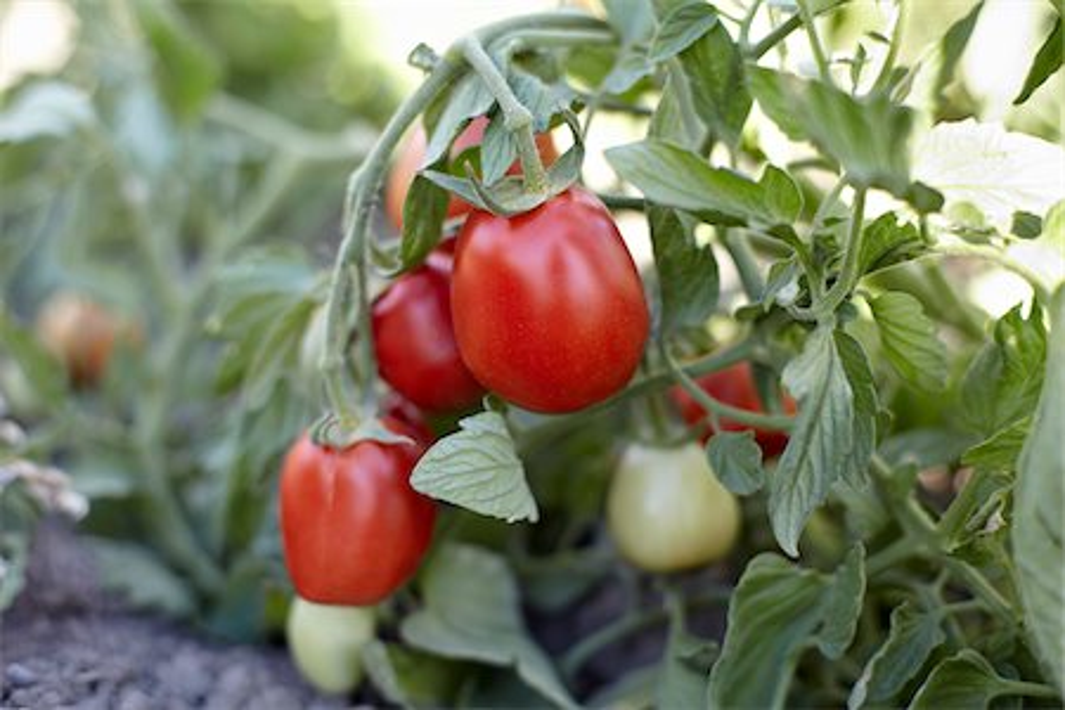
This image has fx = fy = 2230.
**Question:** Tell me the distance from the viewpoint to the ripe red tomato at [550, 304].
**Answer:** About 60.7 cm from the camera.

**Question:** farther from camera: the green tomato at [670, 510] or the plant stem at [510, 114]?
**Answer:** The green tomato is deeper.

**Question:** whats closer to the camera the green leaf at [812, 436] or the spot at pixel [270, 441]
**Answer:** The green leaf at [812, 436] is the nearer one.

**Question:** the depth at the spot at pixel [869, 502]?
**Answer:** The camera is 66.9 cm from the spot at pixel [869, 502].

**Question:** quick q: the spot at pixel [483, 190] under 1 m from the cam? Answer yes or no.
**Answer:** Yes

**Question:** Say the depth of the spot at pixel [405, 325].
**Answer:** Around 66.7 cm.

